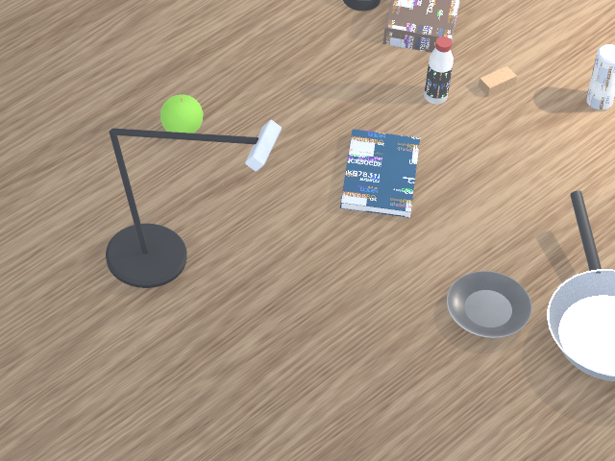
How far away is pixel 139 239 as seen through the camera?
11.344ft

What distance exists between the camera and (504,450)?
3273 millimetres

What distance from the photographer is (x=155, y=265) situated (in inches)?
136.53

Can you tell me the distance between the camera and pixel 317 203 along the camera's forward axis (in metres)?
3.612

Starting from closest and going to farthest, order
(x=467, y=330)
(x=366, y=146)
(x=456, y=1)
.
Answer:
1. (x=467, y=330)
2. (x=366, y=146)
3. (x=456, y=1)

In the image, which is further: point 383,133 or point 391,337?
point 383,133

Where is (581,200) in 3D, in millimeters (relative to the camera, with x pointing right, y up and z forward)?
(500, 55, 3560)

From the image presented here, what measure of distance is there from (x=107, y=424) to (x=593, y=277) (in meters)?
0.908

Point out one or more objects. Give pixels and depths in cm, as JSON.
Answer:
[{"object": "bottle", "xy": [439, 72], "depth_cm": 373.4}, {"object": "can", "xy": [602, 79], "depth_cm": 374.8}]

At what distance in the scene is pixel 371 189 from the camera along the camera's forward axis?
361.9 centimetres

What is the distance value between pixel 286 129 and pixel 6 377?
0.772m

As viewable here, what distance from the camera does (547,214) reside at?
3627mm

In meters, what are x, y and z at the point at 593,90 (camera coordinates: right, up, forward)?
(0.554, 0.271, 3.783)

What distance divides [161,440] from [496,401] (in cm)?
57.5

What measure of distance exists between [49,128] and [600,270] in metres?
1.066

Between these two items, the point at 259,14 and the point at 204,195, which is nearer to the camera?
the point at 204,195

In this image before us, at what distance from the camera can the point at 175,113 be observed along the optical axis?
11.968ft

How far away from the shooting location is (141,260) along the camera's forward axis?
3.473 metres
